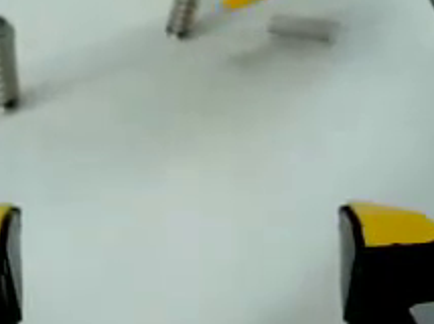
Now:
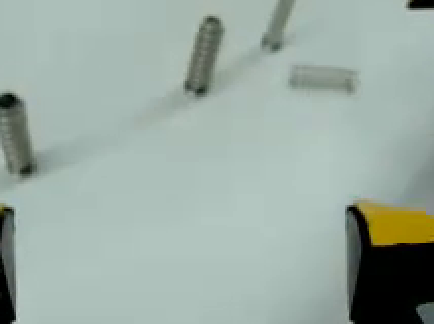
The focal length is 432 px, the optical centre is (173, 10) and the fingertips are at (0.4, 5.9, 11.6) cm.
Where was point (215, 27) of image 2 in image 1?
out of view
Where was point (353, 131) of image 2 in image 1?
[334, 86]
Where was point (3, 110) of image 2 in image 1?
out of view
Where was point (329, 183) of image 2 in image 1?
[312, 142]
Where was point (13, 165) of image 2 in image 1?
out of view
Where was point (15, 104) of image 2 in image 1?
[4, 28]
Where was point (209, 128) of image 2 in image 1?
[193, 73]
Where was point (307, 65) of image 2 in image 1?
[286, 15]
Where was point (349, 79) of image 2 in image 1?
[327, 31]
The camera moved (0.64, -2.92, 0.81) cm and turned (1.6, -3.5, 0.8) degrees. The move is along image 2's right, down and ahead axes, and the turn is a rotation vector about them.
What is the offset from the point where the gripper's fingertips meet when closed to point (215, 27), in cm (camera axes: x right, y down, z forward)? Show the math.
Match in image 1: out of view, so can't triangulate
Depth by eye ~ 25.0 cm
Right of the camera = (x - centre x) * depth / focal length = (215 - 173) * 25.0 / 432 = 2.4 cm
Down from the camera = (y - centre y) * depth / focal length = (27 - 10) * 25.0 / 432 = 1.0 cm
Offset = (right, down, depth) - fingertips = (2.4, 1.0, 25.0) - (0.4, 5.9, 11.6) = (2.0, -4.9, 13.4) cm
Between the fingers? no
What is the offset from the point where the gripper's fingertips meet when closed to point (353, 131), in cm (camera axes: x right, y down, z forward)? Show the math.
Match in image 1: (334, 86)
Lens distortion: too large to triangulate
Depth by eye ~ 26.8 cm
Right of the camera ~ 12.3 cm
Down from the camera ~ 8.3 cm
Offset = (right, down, depth) - fingertips = (12.3, 8.3, 26.8) - (0.4, 5.9, 11.6) = (11.9, 2.4, 15.2) cm
Between the fingers? no
